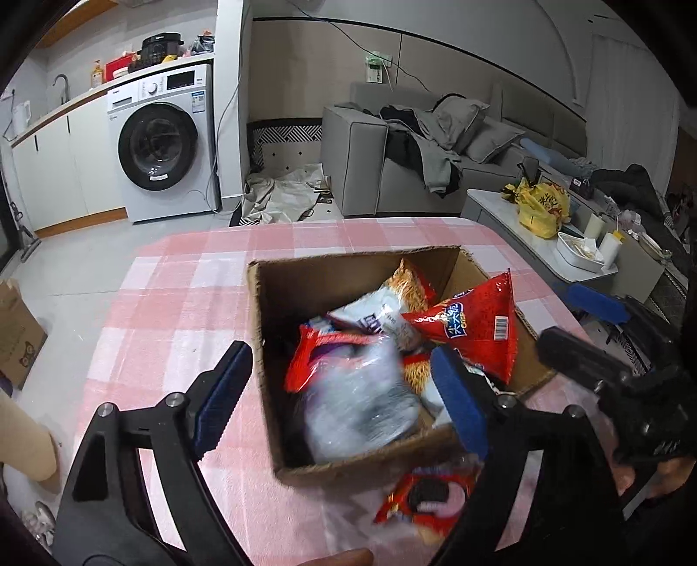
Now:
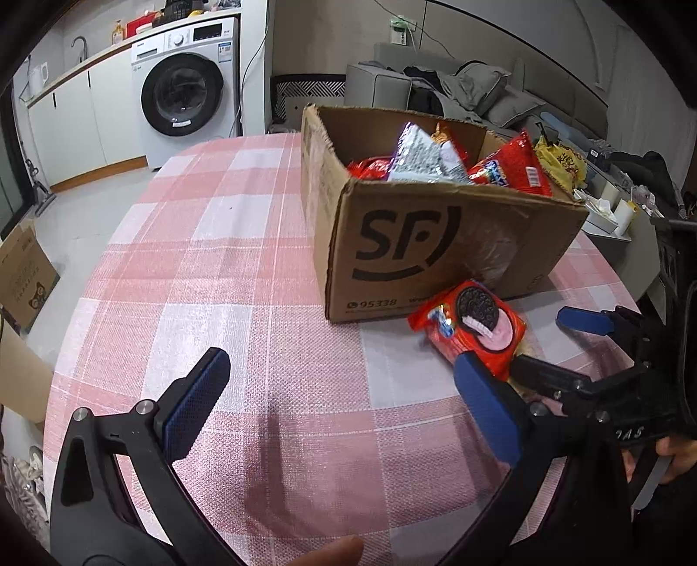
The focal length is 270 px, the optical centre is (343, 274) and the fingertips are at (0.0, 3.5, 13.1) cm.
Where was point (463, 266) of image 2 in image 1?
[416, 451]
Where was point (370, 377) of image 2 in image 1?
[329, 539]
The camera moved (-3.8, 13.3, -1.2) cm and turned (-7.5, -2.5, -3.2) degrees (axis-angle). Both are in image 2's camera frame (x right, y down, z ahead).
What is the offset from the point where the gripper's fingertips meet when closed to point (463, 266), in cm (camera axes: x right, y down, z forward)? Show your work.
Match in image 1: (416, 451)
Lens distortion: too large to triangulate
Depth by eye ≈ 19.3 cm
Right of the camera ≈ 9.3 cm
Down from the camera ≈ -0.6 cm
Offset = (right, down, depth) - fingertips = (9.3, -0.6, 19.3) - (0.0, 3.5, 13.1) = (9.3, -4.1, 6.2) cm
Between the fingers? no
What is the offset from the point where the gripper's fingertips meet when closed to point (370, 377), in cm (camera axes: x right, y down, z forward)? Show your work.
Match in image 1: (329, 539)
Lens distortion: too large to triangulate
Depth by eye ≈ 19.4 cm
Right of the camera ≈ 2.1 cm
Down from the camera ≈ 7.9 cm
Offset = (right, down, depth) - fingertips = (2.1, 7.9, 19.4) - (0.0, 3.5, 13.1) = (2.1, 4.4, 6.3) cm
Between the fingers? no
